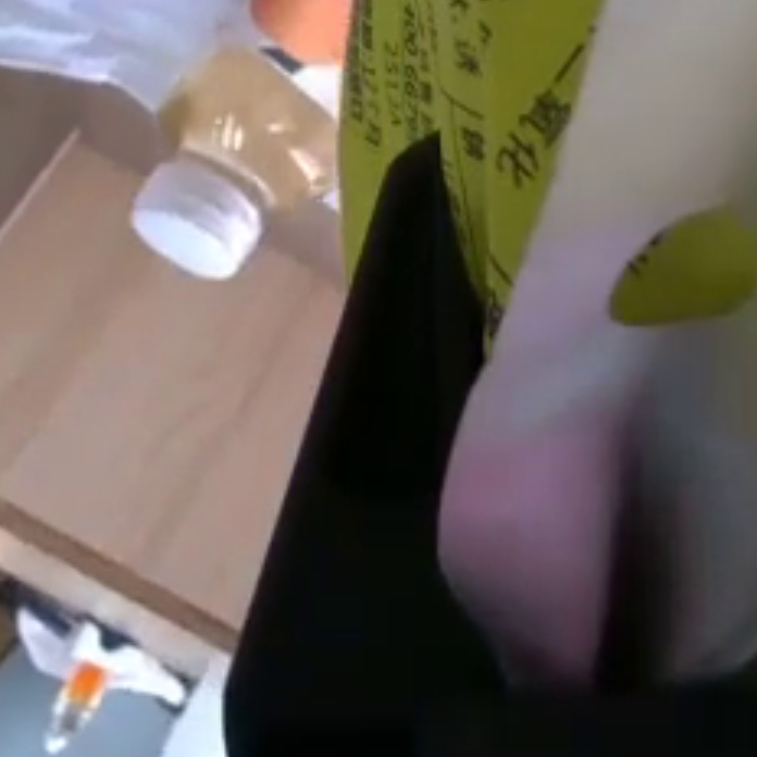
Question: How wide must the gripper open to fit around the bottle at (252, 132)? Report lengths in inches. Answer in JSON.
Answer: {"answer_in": 2.7}

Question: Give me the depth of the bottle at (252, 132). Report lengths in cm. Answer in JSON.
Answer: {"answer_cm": 34.2}

